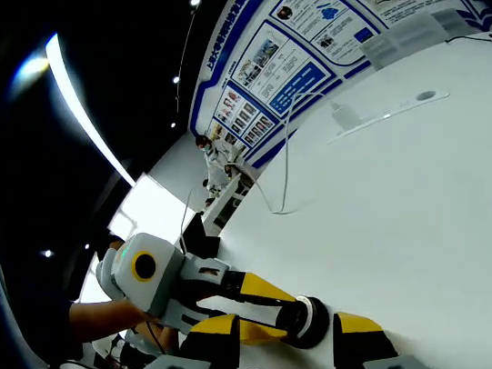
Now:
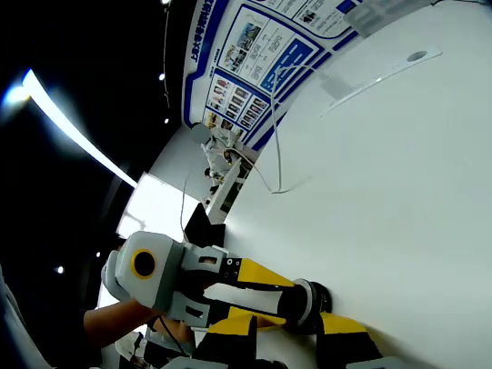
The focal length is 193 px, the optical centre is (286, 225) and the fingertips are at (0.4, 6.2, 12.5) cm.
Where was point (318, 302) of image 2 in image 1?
[318, 318]
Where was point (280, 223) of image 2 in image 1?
[280, 243]
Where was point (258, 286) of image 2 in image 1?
[259, 300]
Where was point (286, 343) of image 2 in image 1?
[280, 356]
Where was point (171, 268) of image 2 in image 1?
[169, 275]
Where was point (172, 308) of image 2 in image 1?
[166, 315]
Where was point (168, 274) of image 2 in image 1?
[166, 280]
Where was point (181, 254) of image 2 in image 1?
[181, 263]
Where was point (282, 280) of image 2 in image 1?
[284, 295]
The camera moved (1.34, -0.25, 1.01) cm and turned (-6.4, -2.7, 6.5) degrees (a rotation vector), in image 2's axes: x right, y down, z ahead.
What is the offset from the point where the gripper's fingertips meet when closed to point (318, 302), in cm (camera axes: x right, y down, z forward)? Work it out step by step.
In image 1: (318, 318)
Lens distortion: small
Without the rotation = (318, 318) rotated by (6.4, 2.7, -6.5) degrees = (335, 289)
Parallax in x = 335 - 318 = 17 px
Pixels from centre = 335 - 286 = 49 px
Depth = (focal length * move right - pixels from centre * move ahead) / parallax = (193 * 1.34 - 49 * 1.01) / 17 = (258.62 - 49.49) / 17 = 209.13 / 17 = 12.3 cm
Right of the camera ≈ 2.2 cm
Down from the camera ≈ 5.3 cm
Offset = (right, down, depth) - fingertips = (2.2, 5.3, 12.3) - (0.4, 6.2, 12.5) = (1.8, -0.9, -0.2) cm
Would the fingertips close on that exact spot? yes
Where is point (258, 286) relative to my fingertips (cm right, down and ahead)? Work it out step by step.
In image 1: (259, 300)
Lens distortion: small
Without the rotation = (259, 300) rotated by (6.4, 2.7, -6.5) degrees = (276, 278)
Parallax in x = 276 - 258 = 18 px
Pixels from centre = 276 - 286 = -10 px
Depth = (focal length * move right - pixels from centre * move ahead) / parallax = (193 * 1.34 - (-10) * 1.01) / 18 = (258.62 - (-10.1)) / 18 = 268.72 / 18 = 14.9 cm
Right of the camera ≈ -2.2 cm
Down from the camera ≈ 5.0 cm
Offset = (right, down, depth) - fingertips = (-2.2, 5.0, 14.9) - (0.4, 6.2, 12.5) = (-2.6, -1.2, 2.4) cm
Would the fingertips close on that exact spot? no
